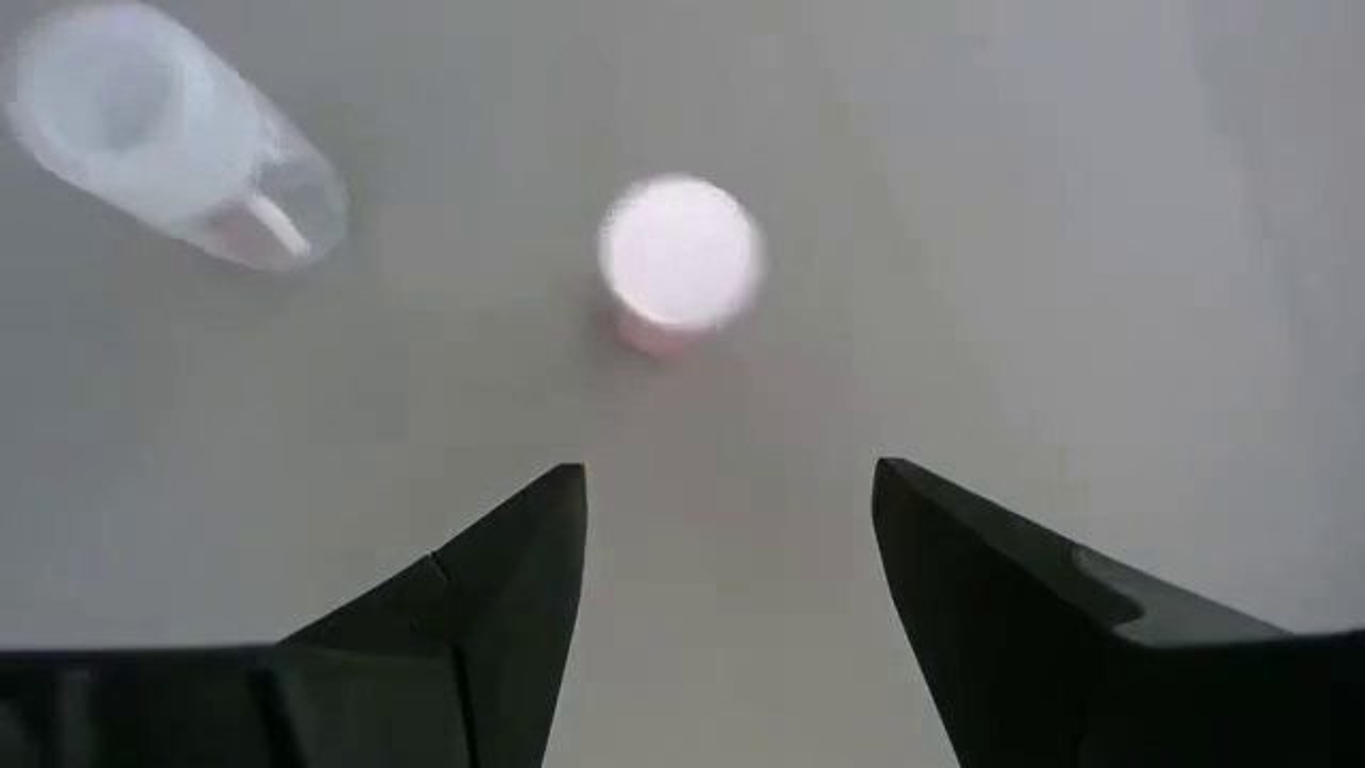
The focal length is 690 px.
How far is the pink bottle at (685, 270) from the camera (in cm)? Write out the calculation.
Actual span ~ 2.8 cm
Endpoints: (658, 178), (705, 335)
Span in the image = sqrt((705 - 658)**2 + (335 - 178)**2) = 164 px
Distance from the camera = focal length * actual span / span in the image = 690 * 2.8 / 164 = 11.8 cm
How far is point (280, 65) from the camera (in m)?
0.175
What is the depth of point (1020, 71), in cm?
19.3
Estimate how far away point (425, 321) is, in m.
0.173
